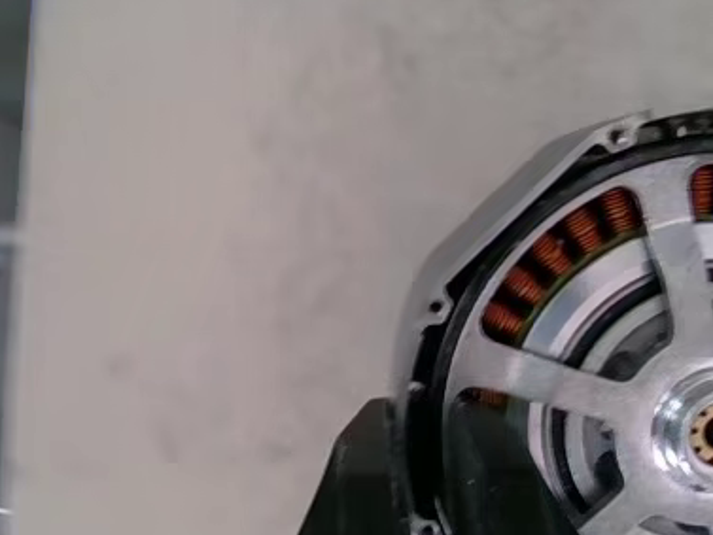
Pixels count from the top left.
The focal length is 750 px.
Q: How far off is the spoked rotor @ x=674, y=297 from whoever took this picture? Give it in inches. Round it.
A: 3 in.
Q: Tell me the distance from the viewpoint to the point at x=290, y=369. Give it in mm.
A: 203 mm.
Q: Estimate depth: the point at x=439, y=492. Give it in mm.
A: 92 mm.
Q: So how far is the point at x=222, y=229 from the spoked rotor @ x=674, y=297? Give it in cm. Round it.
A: 15 cm.
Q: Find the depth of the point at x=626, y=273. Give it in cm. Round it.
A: 9 cm.
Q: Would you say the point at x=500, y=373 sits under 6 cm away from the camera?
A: No.
